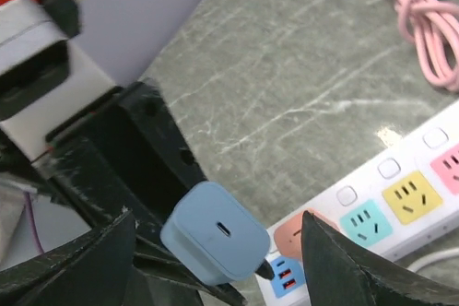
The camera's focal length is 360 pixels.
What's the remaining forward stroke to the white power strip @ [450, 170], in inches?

3.8 inches.

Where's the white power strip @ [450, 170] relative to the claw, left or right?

Right.

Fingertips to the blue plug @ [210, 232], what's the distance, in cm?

0.7 centimetres.

